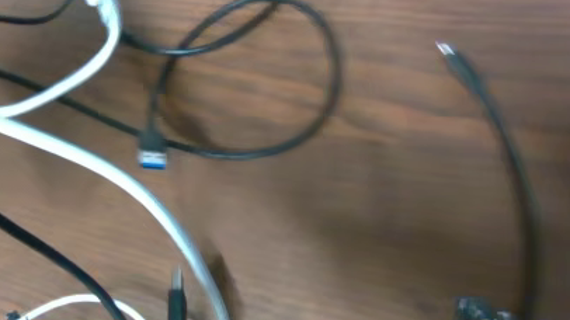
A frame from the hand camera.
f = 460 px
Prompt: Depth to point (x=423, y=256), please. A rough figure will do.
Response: approximately 9 inches

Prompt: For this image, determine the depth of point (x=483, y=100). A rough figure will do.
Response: approximately 10 inches

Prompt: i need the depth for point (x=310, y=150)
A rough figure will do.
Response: approximately 10 inches

